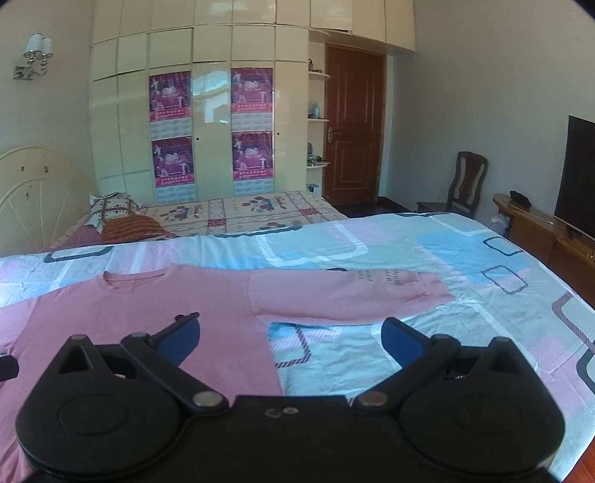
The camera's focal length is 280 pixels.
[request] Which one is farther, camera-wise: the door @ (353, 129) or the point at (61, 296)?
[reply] door @ (353, 129)
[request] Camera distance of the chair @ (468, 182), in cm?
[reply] 224.8
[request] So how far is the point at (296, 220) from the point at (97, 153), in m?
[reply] 1.971
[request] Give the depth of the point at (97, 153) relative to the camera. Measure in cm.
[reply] 200.3
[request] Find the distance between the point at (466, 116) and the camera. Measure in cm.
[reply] 213.6
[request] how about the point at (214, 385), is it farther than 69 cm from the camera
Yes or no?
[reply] No.
